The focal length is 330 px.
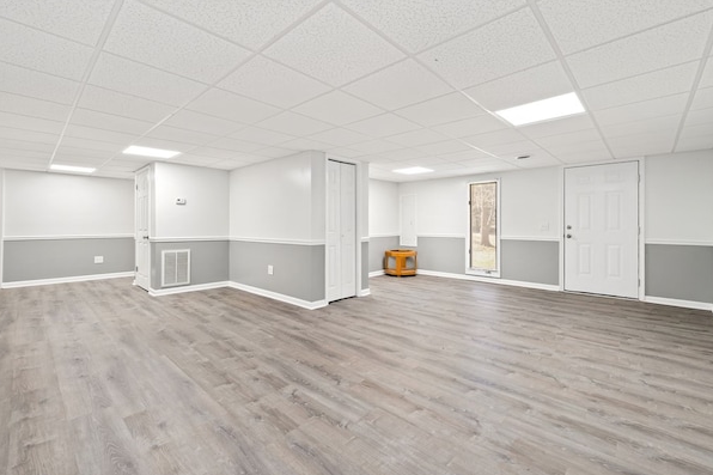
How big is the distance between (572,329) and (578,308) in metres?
1.25

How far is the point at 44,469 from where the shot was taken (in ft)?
5.58

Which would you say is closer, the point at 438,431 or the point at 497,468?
the point at 497,468

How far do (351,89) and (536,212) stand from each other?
5.23 m

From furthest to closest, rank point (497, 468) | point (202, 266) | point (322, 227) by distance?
point (202, 266), point (322, 227), point (497, 468)

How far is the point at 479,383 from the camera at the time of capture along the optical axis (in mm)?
2588

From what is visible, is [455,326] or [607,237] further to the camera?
[607,237]

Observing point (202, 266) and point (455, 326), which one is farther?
point (202, 266)

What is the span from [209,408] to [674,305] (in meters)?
6.38

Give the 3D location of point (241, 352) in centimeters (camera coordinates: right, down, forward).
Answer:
(-111, 110, 326)

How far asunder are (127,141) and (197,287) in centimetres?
294

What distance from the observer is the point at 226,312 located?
4711 millimetres

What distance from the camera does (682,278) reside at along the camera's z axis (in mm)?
5008

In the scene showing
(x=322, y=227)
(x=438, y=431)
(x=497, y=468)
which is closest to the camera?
(x=497, y=468)

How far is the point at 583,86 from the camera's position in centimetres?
259

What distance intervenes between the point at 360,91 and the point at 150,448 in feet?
9.00

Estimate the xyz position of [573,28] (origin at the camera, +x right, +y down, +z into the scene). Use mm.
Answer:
(1195, -1154, 1807)

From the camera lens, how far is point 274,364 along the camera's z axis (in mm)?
2977

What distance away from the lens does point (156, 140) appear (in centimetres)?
433

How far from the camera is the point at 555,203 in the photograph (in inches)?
243

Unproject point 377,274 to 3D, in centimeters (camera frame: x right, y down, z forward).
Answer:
(51, 90, 823)

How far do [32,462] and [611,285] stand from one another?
7.09 meters

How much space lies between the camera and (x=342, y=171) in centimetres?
548
